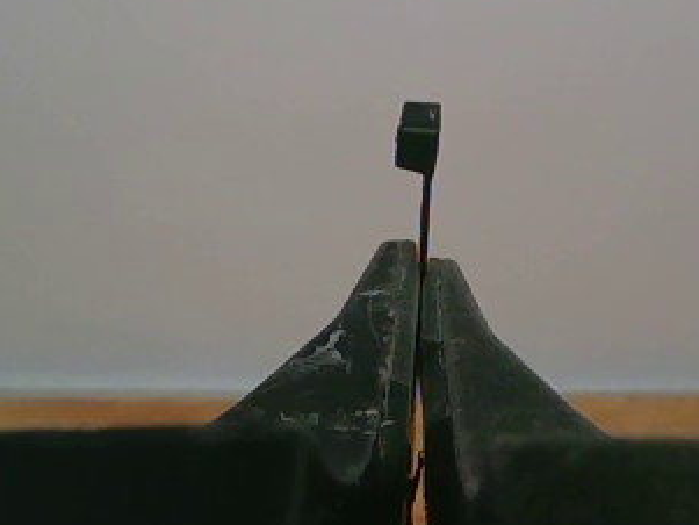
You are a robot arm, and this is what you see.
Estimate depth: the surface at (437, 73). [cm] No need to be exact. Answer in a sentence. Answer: The surface at (437, 73) sits 62cm from the camera.
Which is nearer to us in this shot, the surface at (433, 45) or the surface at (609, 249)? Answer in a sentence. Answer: Comparing the surface at (433, 45) with the surface at (609, 249), the nearer to the camera is the surface at (433, 45).
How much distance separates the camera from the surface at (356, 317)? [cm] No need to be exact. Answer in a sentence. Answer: From the viewpoint of this photo, the surface at (356, 317) is 11cm away.
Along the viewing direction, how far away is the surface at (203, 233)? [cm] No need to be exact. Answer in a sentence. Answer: Looking through the camera, the surface at (203, 233) is about 67cm away.
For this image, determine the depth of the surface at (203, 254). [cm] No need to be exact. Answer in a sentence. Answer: The z-distance from the camera to the surface at (203, 254) is 68cm.
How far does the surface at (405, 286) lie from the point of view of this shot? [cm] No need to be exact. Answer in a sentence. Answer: In this image, the depth of the surface at (405, 286) is roughly 13cm.
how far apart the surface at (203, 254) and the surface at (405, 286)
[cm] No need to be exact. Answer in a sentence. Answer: As the crow flies, the surface at (203, 254) to the surface at (405, 286) is 56cm.
